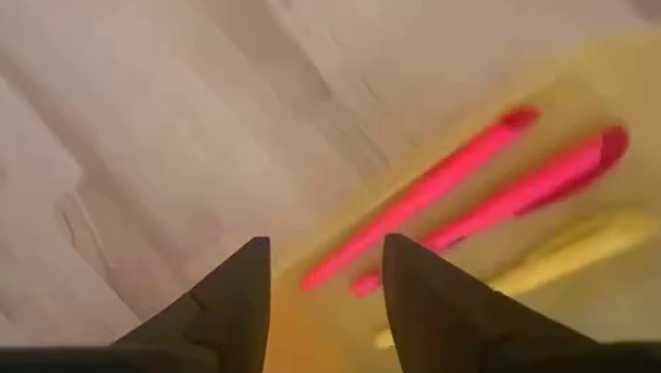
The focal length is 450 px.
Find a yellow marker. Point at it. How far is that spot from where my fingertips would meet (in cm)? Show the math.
Where the fingertips would meet: at (330, 254), depth ≈ 10.9 cm
Yellow marker: at (566, 251), depth ≈ 19.7 cm
Forward = object depth - fingertip depth = 19.7 - 10.9 = 8.8 cm
Right of the fingertips ≈ 11.4 cm
Down from the fingertips ≈ 1.4 cm
Straight-line distance = √(forward² + right² + down²) = √(8.8² + 11.4² + 1.4²) = 14.5 cm
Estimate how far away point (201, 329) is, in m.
0.061
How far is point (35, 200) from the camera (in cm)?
27.5
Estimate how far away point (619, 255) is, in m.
0.196
